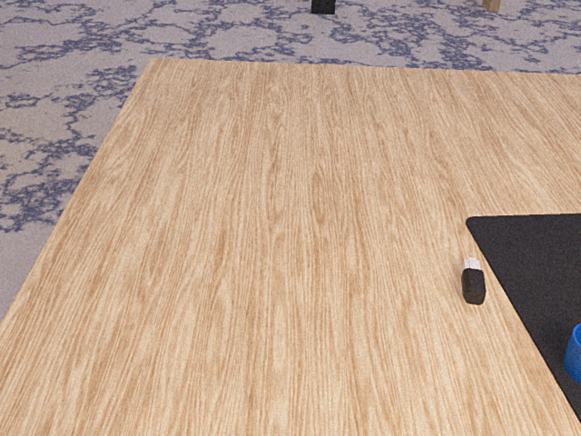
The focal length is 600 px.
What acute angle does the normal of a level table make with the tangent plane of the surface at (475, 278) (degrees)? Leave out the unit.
90
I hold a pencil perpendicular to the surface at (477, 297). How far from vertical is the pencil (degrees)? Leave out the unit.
88
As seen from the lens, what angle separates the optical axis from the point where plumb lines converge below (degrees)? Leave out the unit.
55
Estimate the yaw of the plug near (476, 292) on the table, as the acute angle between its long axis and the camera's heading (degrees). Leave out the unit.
8
